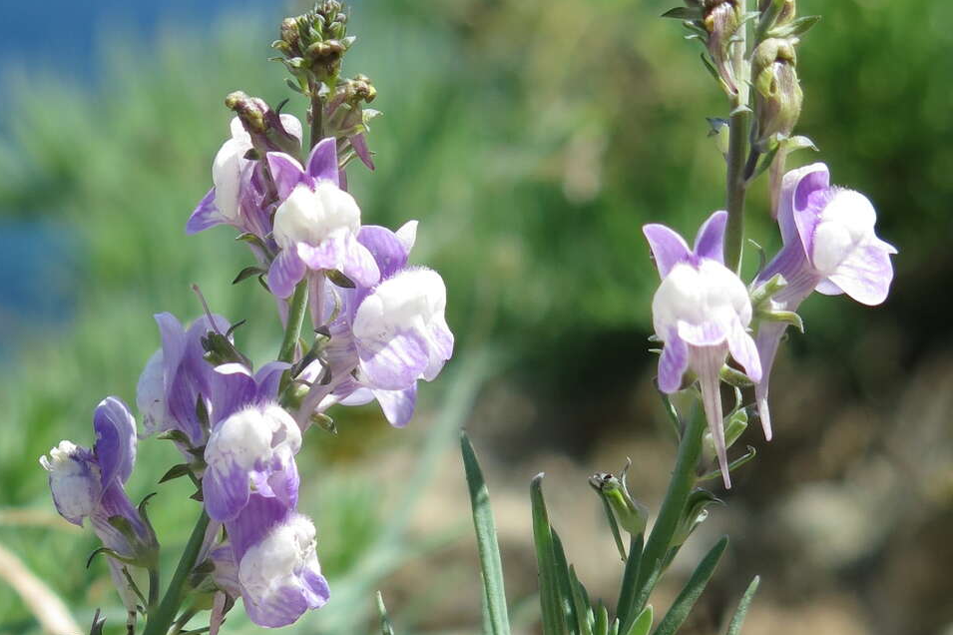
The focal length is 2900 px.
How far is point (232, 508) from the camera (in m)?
0.243
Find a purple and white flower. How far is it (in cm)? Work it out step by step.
Pixel: (703, 319)
Endpoints: (678, 232), (726, 484)
Size in pixels = sqrt((726 - 678)**2 + (484 - 232)**2) = 257 px
Physical size ~ 2.1 cm
Distance = focal length * physical size / size in pixels = 2900 * 2.1 / 257 = 23.7 cm
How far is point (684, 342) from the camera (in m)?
0.241
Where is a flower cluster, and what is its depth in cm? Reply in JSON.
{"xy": [755, 98], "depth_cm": 24.4}
